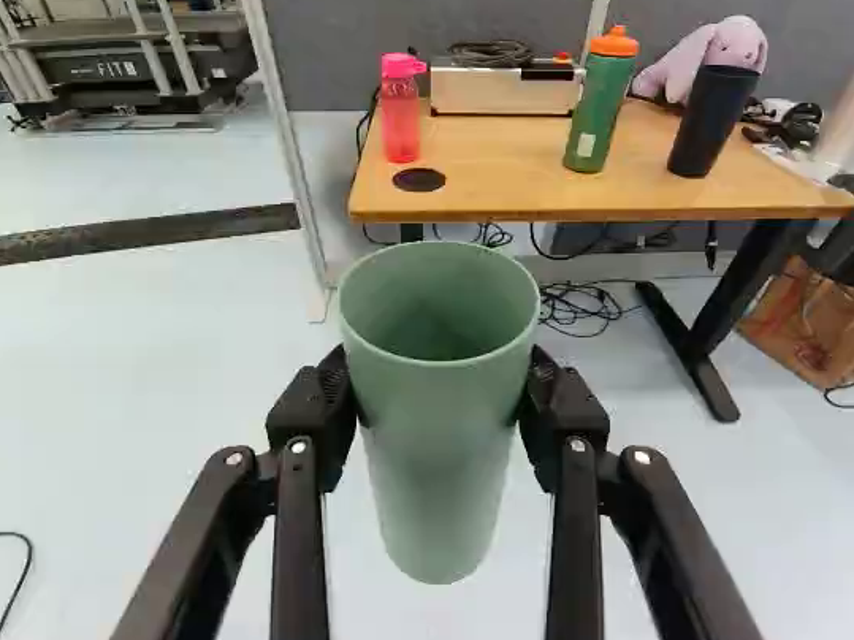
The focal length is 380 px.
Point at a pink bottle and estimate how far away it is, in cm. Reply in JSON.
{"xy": [400, 68], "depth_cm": 58.8}
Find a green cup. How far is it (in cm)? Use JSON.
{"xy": [438, 314], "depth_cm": 18.3}
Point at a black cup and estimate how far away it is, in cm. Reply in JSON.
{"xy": [720, 92], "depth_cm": 56.4}
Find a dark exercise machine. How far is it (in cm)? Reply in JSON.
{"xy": [632, 488], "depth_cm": 11.1}
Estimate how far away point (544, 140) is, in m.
0.775
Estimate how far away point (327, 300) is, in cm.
135.9
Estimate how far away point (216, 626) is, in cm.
9.5
